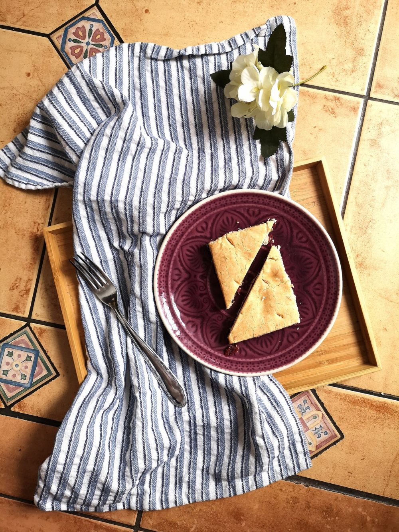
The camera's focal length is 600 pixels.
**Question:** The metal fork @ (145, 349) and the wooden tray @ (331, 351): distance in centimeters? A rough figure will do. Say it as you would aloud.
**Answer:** twenty-one centimetres

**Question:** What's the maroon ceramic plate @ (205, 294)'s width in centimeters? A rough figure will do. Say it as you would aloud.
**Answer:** twenty centimetres

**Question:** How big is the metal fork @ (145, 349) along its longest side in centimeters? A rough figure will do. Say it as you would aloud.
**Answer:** twenty centimetres

